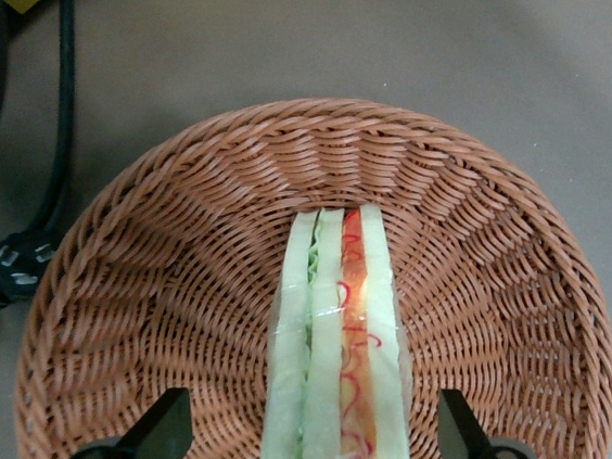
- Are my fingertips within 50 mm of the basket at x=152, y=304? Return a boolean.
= False
